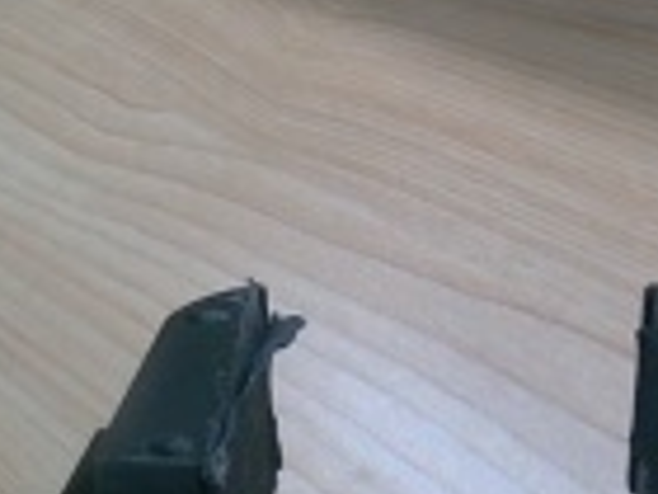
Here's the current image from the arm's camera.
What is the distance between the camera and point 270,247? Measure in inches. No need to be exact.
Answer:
9 inches
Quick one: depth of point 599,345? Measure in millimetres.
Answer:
186 millimetres
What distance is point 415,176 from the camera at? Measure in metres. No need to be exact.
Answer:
0.23 metres
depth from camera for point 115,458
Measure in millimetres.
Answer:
72 millimetres
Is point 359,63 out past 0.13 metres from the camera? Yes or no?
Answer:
yes
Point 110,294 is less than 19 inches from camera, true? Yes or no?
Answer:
yes
